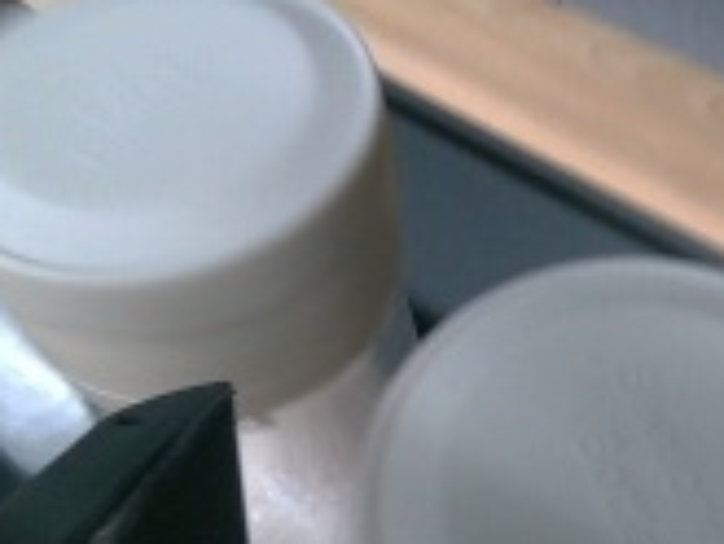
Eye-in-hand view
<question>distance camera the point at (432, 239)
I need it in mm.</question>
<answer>The camera is 304 mm from the point at (432, 239).</answer>
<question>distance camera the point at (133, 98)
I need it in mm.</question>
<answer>The camera is 136 mm from the point at (133, 98).</answer>
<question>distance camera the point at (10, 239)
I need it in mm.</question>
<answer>The camera is 126 mm from the point at (10, 239).</answer>
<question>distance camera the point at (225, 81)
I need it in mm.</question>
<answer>The camera is 137 mm from the point at (225, 81).</answer>
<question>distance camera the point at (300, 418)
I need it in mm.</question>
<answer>The camera is 155 mm from the point at (300, 418).</answer>
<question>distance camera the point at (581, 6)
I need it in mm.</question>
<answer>The camera is 1568 mm from the point at (581, 6).</answer>
